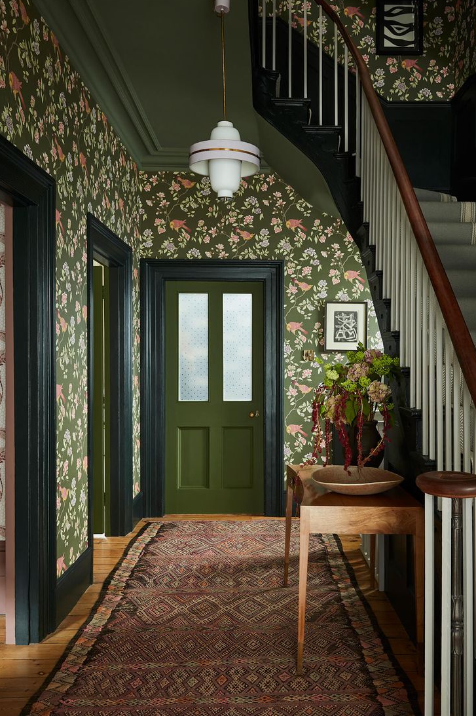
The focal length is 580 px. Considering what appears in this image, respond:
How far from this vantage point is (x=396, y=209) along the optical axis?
267 cm

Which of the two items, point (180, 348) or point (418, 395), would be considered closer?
point (418, 395)

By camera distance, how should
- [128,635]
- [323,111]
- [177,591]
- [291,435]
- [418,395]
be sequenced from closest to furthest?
1. [418,395]
2. [128,635]
3. [177,591]
4. [323,111]
5. [291,435]

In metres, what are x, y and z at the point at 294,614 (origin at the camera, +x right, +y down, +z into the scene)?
(0.29, 1.34, 3.03)

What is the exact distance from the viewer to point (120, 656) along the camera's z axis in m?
2.61

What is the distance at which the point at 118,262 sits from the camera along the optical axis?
4.49 m

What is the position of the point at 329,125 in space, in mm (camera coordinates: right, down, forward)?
(609, -1556, 3891)

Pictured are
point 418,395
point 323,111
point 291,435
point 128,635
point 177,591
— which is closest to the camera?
point 418,395

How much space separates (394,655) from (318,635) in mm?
376

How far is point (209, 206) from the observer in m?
5.25

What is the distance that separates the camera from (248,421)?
208 inches

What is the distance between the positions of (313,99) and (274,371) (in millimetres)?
2233

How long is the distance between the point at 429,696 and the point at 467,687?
12cm

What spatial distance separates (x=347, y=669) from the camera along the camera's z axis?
249cm

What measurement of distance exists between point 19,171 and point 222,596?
2.46 meters

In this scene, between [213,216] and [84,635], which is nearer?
[84,635]

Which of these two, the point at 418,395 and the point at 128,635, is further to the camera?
the point at 128,635

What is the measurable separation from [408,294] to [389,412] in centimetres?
66

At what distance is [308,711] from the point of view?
86.3 inches

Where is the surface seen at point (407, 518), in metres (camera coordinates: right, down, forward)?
(0.69, 0.66, 2.38)

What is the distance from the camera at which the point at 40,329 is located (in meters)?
2.82

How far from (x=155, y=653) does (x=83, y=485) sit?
1.20 metres

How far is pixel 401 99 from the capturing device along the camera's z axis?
469 cm
